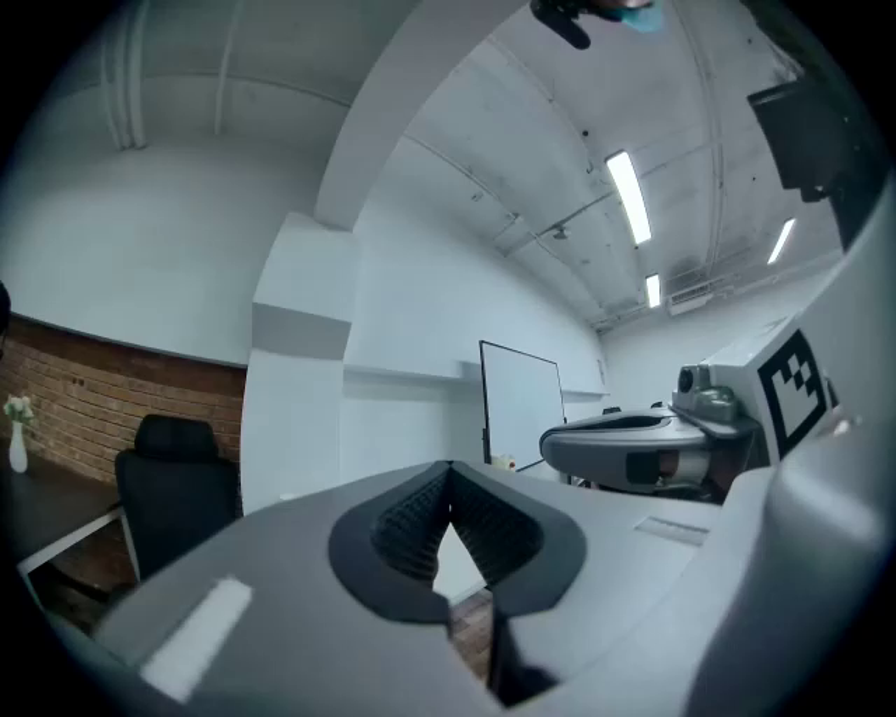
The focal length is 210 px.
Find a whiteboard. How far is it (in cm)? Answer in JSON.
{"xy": [520, 398], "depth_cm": 150.5}
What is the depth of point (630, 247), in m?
2.277
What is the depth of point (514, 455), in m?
1.298
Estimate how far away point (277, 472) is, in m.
0.644
